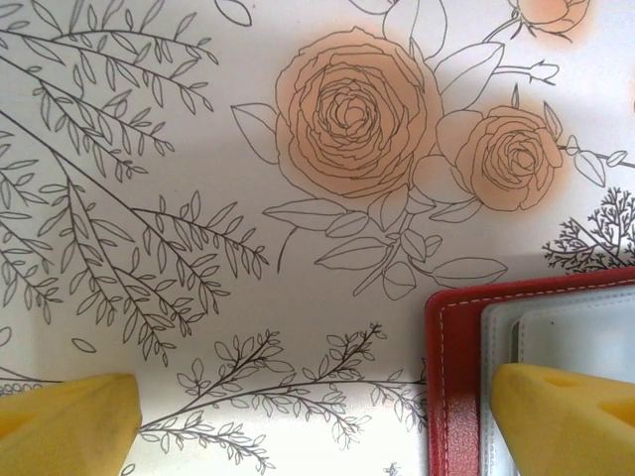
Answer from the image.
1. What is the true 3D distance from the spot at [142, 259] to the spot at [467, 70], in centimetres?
9.0 centimeters.
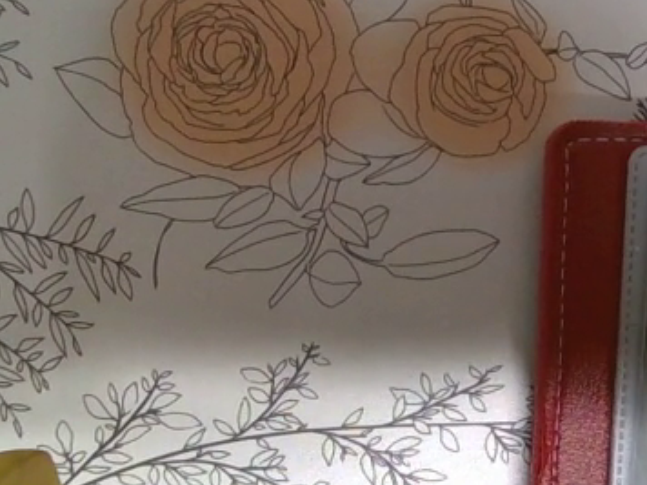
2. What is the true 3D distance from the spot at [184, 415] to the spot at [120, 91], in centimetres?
5.7 centimeters.
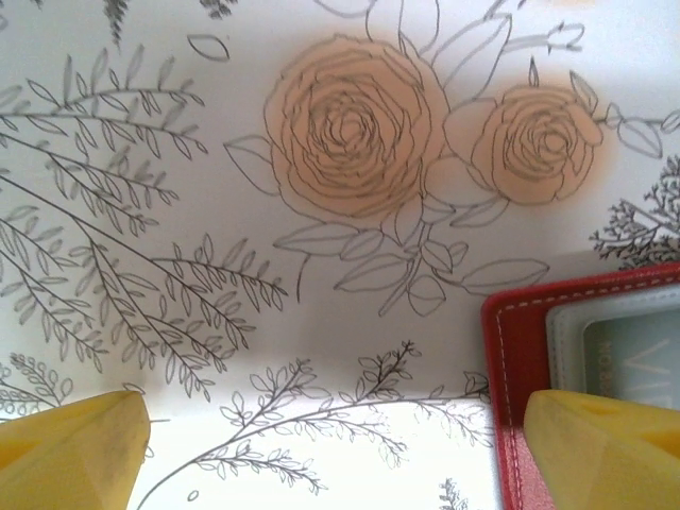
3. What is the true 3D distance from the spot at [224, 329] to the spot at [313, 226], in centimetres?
3.4 centimeters.
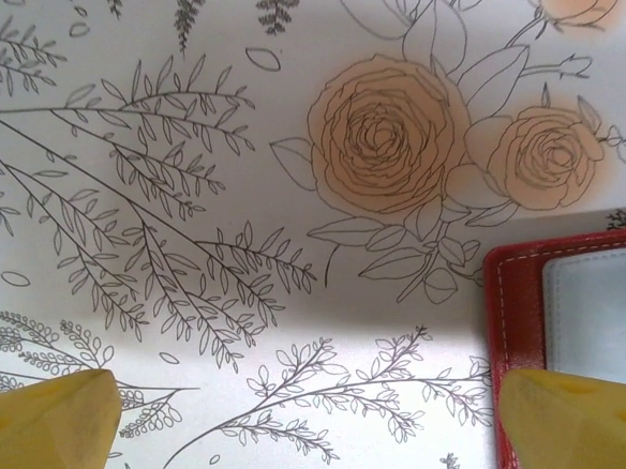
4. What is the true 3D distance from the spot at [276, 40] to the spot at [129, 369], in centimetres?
9.8 centimeters.
